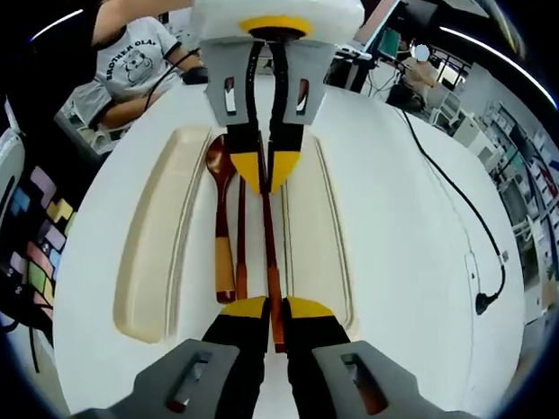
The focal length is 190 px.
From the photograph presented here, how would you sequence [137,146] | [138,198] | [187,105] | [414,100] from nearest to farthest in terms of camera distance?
[138,198], [137,146], [187,105], [414,100]

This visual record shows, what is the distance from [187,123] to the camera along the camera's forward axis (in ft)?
0.81

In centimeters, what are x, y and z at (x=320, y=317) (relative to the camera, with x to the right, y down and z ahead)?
(1.9, 5.0, 7.7)

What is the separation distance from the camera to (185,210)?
0.557 ft

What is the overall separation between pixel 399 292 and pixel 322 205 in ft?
0.42

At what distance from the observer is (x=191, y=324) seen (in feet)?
0.39

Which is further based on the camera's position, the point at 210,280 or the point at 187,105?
the point at 187,105

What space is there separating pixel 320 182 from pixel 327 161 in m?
0.04

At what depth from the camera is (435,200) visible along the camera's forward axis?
235 mm

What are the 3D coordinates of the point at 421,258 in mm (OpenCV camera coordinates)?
(173, 59, 177)

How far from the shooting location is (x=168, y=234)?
156 millimetres

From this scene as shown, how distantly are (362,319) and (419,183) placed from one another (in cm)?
23.7

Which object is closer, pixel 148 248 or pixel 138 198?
pixel 148 248

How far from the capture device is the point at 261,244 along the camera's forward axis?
166 millimetres

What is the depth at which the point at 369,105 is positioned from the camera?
0.38 m

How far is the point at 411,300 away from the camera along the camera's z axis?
149mm

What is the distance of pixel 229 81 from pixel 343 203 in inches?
6.49
